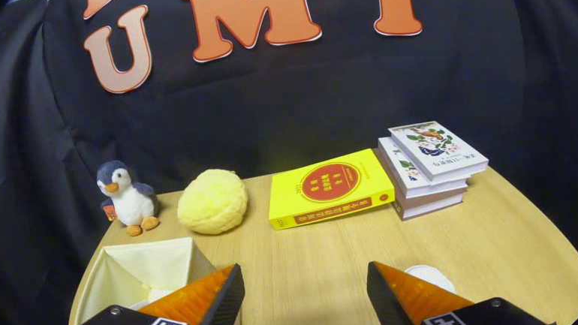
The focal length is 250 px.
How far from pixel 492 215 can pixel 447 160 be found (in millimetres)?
177

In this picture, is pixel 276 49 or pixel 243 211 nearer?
pixel 243 211

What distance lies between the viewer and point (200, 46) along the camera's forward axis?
1.960 ft

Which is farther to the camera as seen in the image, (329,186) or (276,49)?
(276,49)

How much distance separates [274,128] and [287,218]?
35.9 cm

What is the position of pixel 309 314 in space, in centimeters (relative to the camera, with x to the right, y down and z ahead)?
(2.8, 26.5, 30.5)

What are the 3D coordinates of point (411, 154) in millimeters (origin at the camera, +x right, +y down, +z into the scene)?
(275, -23, 504)

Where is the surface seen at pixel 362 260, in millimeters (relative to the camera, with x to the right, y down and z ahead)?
(126, 197, 385)

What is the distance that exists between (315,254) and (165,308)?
1.219ft

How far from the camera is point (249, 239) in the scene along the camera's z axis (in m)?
0.486

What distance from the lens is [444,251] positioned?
349 millimetres

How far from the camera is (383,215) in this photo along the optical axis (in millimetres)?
471

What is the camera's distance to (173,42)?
589 millimetres

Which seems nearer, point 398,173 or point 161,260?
point 161,260

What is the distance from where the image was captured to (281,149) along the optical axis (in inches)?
30.38

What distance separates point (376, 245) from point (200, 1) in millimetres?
815

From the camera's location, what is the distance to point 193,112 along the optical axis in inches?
28.23

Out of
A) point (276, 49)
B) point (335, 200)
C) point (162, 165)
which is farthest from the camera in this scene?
point (162, 165)

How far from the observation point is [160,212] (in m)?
0.630

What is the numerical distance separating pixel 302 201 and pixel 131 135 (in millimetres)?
692

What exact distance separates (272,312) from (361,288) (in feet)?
0.486

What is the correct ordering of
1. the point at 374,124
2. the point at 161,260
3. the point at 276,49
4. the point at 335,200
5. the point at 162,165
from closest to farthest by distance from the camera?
the point at 161,260
the point at 335,200
the point at 276,49
the point at 374,124
the point at 162,165

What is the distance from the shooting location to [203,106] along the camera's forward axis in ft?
2.317
